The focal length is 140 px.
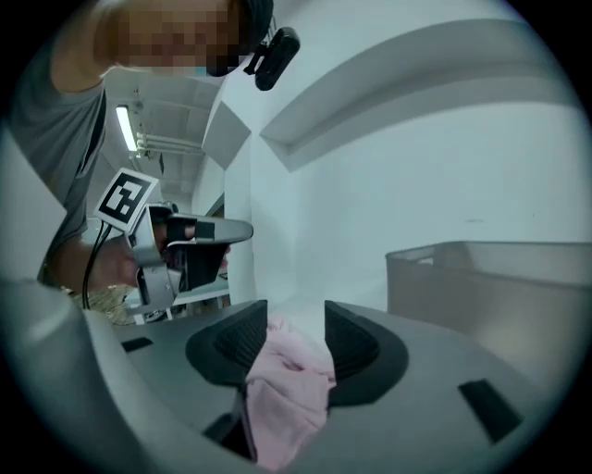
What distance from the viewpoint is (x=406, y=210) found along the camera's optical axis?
290 mm

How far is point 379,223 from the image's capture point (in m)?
0.343

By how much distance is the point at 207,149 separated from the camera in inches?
25.99

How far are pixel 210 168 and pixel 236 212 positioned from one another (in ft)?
4.391

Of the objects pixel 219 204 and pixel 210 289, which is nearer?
pixel 210 289

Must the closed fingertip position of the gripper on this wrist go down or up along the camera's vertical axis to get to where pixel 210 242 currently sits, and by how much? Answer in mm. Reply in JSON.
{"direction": "up", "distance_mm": 44}

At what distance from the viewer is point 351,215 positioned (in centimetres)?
40.5

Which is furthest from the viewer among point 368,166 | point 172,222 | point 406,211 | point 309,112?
point 309,112

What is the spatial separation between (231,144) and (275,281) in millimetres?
662

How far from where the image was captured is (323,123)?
44.8 cm

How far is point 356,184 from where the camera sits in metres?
0.385

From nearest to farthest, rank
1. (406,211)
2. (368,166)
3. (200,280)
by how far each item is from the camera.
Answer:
(200,280) → (406,211) → (368,166)

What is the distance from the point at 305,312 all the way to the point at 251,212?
39.1cm

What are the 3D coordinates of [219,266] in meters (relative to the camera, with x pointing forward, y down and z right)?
(0.191, 0.048, -0.114)

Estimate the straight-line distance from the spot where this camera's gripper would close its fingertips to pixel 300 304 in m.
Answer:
0.460

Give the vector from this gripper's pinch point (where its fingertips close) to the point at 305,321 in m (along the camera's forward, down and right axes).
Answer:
(0.268, 0.206, 0.036)

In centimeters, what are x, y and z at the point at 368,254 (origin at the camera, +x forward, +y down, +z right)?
(36.8, 5.6, 20.6)

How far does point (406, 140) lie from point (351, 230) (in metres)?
0.298

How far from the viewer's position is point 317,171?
1.603 ft

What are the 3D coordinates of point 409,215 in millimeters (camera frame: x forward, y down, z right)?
(285, -47, 277)

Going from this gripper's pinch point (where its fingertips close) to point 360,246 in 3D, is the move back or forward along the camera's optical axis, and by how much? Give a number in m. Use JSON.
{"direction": "forward", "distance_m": 0.280}

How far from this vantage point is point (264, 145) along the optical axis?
51.4 cm

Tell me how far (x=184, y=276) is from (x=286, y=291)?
440mm

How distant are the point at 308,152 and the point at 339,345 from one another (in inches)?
23.43

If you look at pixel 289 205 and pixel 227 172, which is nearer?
pixel 289 205

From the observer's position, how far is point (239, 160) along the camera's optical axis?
578 millimetres
